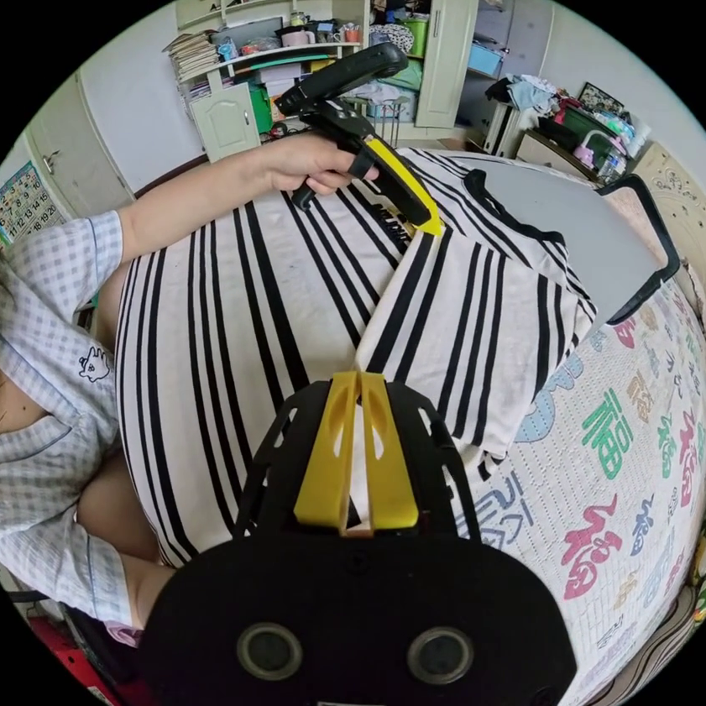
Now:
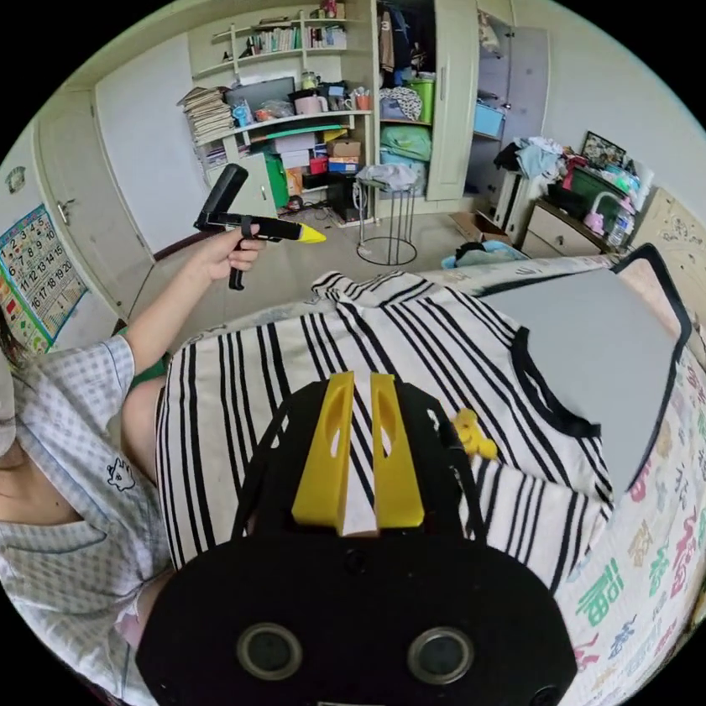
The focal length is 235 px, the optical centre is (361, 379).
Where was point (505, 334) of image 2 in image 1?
[459, 171]
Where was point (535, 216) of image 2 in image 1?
[524, 143]
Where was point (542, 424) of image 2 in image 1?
[496, 221]
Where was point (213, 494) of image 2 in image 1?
[163, 276]
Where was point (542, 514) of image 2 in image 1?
[506, 285]
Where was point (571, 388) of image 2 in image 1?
[531, 218]
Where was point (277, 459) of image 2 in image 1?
on the gripper
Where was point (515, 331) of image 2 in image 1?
[470, 171]
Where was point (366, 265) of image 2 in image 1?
hidden
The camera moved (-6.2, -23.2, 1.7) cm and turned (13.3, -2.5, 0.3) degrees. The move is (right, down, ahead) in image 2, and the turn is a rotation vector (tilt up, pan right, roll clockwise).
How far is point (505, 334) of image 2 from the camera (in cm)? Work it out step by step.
Same point in image 1: (459, 171)
Lens distortion: too large to triangulate
Depth ≈ 38.2 cm
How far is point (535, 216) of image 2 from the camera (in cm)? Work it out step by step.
Same point in image 1: (524, 143)
Lens distortion: too large to triangulate
Depth ≈ 107.3 cm
